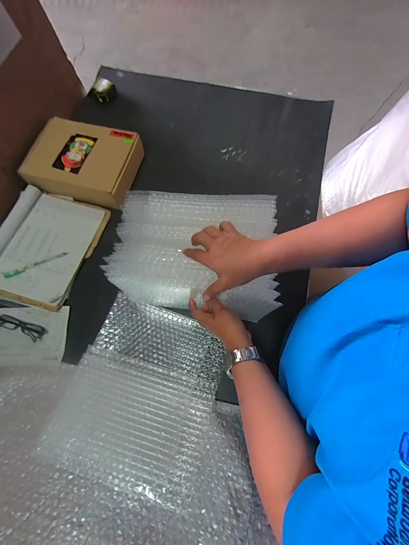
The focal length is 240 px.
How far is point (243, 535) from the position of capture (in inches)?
15.30

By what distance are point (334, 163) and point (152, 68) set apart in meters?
1.926

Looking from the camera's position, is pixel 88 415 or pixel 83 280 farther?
pixel 83 280

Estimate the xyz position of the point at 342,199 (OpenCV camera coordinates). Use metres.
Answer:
(0.353, -0.188, 0.621)

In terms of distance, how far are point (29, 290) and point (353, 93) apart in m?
2.214

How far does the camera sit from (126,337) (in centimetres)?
56.5

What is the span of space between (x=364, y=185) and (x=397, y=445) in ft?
1.850

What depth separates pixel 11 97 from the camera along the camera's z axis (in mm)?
608

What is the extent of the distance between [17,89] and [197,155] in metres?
0.482

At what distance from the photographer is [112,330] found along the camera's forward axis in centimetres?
56.8

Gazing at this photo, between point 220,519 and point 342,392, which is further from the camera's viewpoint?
point 220,519

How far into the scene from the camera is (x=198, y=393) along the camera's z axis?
0.508 meters

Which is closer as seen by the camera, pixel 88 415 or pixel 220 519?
pixel 220 519

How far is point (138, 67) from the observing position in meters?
1.941

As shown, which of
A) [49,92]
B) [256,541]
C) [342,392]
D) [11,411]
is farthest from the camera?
[49,92]

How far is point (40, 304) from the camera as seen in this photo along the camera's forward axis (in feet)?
1.919

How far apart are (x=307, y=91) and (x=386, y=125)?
4.962ft

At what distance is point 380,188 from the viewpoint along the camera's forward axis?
1.662ft

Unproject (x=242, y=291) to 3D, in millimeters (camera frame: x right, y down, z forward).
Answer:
(65, 32, 419)

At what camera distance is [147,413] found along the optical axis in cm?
48.1

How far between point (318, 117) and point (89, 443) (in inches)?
41.09

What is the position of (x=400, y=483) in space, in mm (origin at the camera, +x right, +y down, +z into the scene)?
(115, 123, 141)

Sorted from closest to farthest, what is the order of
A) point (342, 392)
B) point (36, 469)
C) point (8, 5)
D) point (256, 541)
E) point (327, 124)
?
point (342, 392) < point (256, 541) < point (36, 469) < point (8, 5) < point (327, 124)
